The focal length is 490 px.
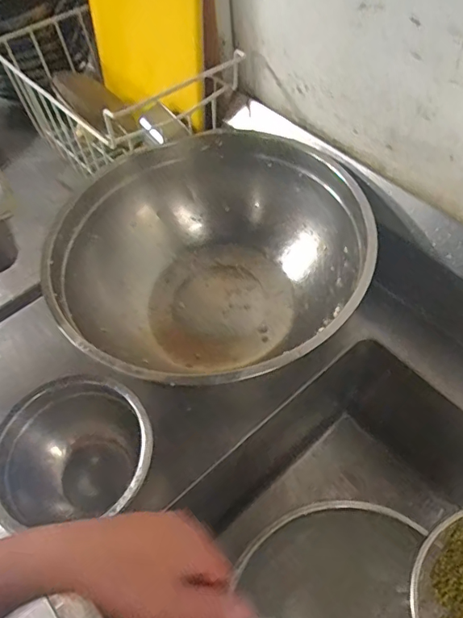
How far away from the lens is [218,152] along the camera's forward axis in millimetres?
667

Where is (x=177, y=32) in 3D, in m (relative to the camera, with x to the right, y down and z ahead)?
(-0.088, -0.455, 0.810)

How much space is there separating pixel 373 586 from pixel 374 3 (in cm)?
63.9

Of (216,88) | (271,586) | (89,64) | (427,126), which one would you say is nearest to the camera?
(427,126)

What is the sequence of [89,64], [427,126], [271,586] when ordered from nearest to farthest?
[427,126], [271,586], [89,64]

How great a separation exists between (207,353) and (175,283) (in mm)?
141

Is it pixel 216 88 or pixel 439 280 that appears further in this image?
pixel 216 88

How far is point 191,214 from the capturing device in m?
0.711

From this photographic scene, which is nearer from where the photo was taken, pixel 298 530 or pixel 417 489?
pixel 298 530

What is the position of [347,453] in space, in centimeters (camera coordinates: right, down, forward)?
(18.1, 22.7, 77.1)

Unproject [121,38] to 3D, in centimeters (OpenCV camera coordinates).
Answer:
(-17.3, -42.5, 77.2)

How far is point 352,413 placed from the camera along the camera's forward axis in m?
0.771

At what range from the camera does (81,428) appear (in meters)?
0.563

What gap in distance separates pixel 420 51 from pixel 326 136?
17.7cm

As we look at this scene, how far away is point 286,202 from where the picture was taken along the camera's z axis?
680 millimetres

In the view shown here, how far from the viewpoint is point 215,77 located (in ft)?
2.211

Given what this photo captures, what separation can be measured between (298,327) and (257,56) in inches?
14.08

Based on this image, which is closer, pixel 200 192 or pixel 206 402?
pixel 206 402

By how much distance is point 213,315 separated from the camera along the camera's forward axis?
665 millimetres

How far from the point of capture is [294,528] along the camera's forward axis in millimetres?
628

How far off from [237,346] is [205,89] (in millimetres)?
356

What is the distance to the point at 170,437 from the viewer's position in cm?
60.3

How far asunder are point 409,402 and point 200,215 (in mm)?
421
